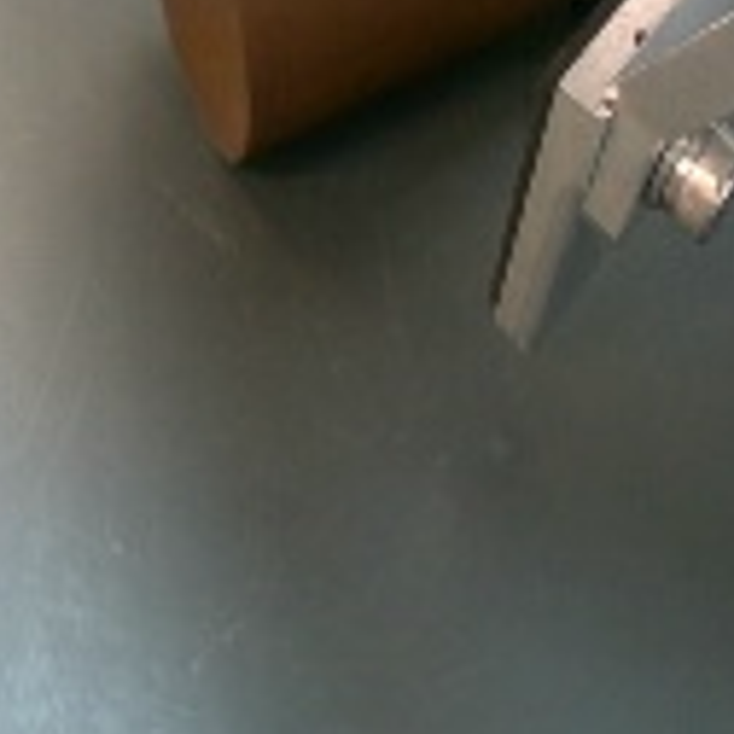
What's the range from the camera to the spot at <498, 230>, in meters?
0.161 m
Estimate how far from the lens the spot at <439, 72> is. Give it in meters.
0.174 m
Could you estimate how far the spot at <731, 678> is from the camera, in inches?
5.3 in
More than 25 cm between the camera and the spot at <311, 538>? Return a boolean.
false
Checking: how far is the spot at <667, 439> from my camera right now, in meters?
0.149 m
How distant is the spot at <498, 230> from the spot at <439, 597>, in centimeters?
5.2 cm
